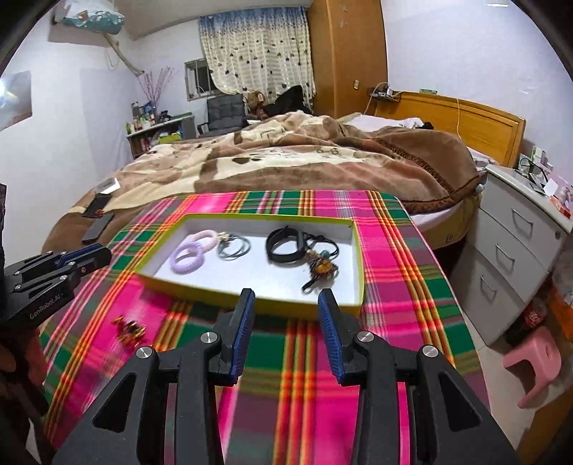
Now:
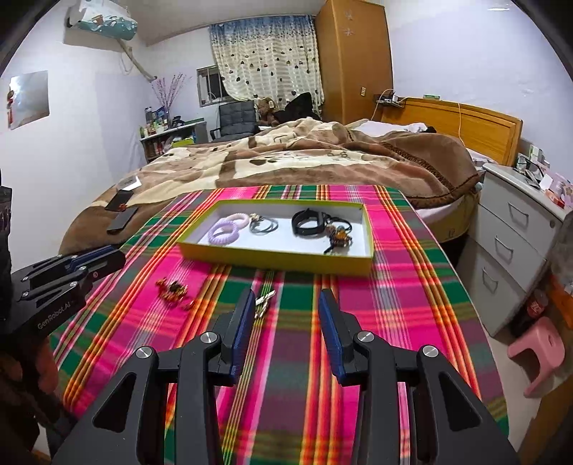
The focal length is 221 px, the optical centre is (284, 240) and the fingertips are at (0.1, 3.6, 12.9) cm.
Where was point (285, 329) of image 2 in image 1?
[248, 394]
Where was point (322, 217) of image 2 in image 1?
[302, 238]
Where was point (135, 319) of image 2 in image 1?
[96, 361]
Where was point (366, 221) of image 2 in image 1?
[357, 241]
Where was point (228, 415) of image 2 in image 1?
out of view
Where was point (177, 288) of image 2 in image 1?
[133, 329]
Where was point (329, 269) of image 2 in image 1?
[307, 313]
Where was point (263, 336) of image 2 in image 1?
[224, 397]
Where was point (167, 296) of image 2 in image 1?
[124, 338]
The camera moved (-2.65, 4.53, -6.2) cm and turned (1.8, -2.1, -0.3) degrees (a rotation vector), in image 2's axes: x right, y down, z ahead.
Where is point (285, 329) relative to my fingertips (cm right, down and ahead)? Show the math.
Match in image 1: (248, 394)
Lens distortion: too large to triangulate
Depth ~ 21.5 cm
Right of the camera ~ 0.0 cm
Down from the camera ~ 9.2 cm
From the fingertips = (right, down, depth) - fingertips = (0.0, 9.2, 21.5) - (0.1, 3.6, 12.9) = (-0.1, 5.6, 8.6) cm
Between the fingers? no
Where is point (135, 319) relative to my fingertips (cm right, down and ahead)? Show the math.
Match in image 1: (96, 361)
Lens distortion: too large to triangulate
Depth ~ 22.3 cm
Right of the camera ~ -19.2 cm
Down from the camera ~ 10.3 cm
From the fingertips = (right, down, depth) - fingertips = (-19.2, 10.3, 22.3) - (0.1, 3.6, 12.9) = (-19.3, 6.7, 9.4) cm
Between the fingers? no
